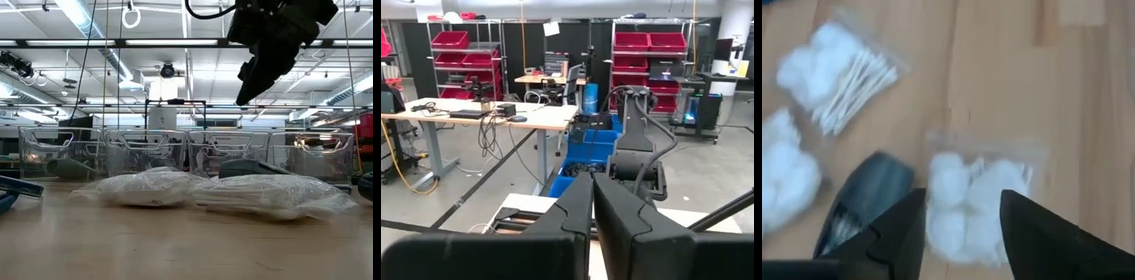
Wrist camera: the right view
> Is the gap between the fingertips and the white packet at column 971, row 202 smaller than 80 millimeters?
Nope
